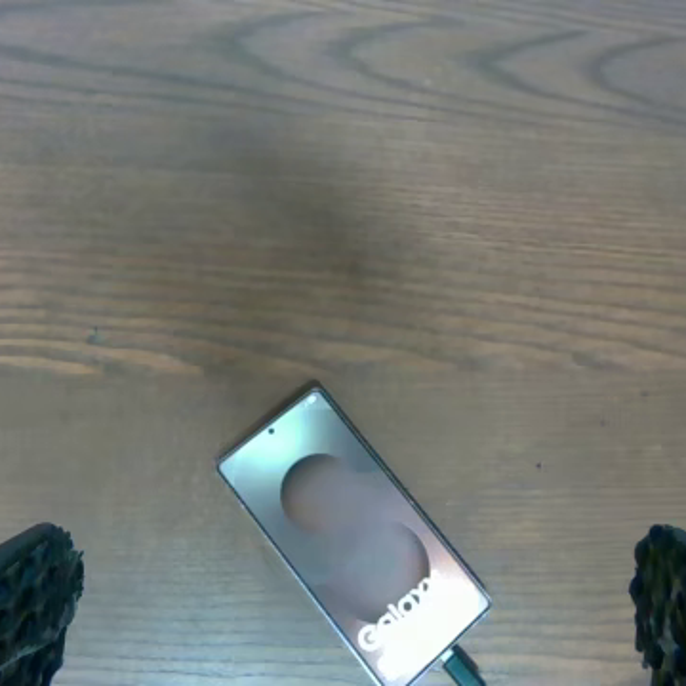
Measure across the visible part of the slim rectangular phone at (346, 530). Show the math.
Actual size ≈ 16.2 cm
Edge pixels: (262, 425), (443, 651)
Apparent size = sqrt((443 - 262)^2 + (651 - 425)^2) = 290 px
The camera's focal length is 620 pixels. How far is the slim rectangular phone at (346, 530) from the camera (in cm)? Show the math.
Distance from the camera = focal length * actual size / apparent size = 620 * 16.2 / 290 = 34.6 cm
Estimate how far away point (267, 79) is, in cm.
45.0
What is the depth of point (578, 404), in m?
0.404
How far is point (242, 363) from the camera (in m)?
0.384
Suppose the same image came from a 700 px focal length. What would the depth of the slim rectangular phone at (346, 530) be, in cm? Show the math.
Distance from the camera = focal length * actual size / apparent size = 700 * 16.2 / 290 = 39.1 cm
